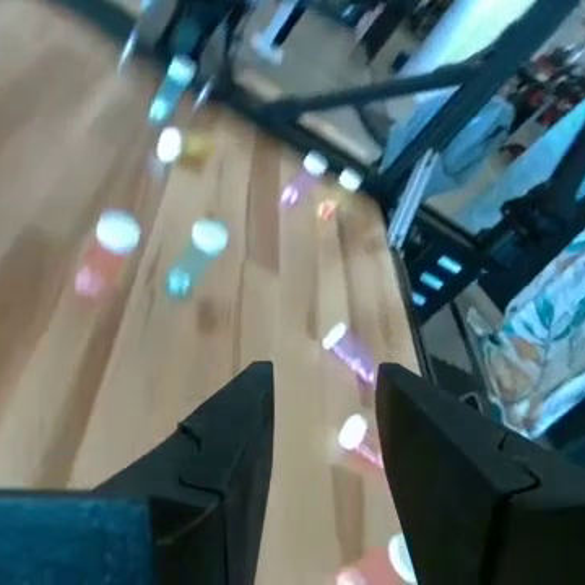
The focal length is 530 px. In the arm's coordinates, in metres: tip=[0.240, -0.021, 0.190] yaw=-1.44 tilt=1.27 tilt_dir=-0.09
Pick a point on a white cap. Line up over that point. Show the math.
White cap: pixel (117, 233)
Spot straight below the gripper: below the picture
Offset right in the picture ≈ -0.039 m
Offset up in the picture ≈ 0.210 m
Picture right, in the arm's axes = (cos(yaw), sin(yaw)) = (cos(-1.44), sin(-1.44)) = (0.130, -0.991)
Picture up, in the arm's axes = (-sin(yaw), cos(yaw)) = (0.991, 0.130)
Move = offset right · picture right + offset up · picture up = -0.039 · (0.130, -0.991) + 0.210 · (0.991, 0.130) = (0.203, 0.066) m
Goal = tip + move = (0.240, -0.021) + (0.203, 0.066) = (0.443, 0.045) m
Distance to move = √(0.203² + 0.066²) = 0.213 m
Already lined up (within 0.02 m)? 0.213 ≥ 0.02, so no
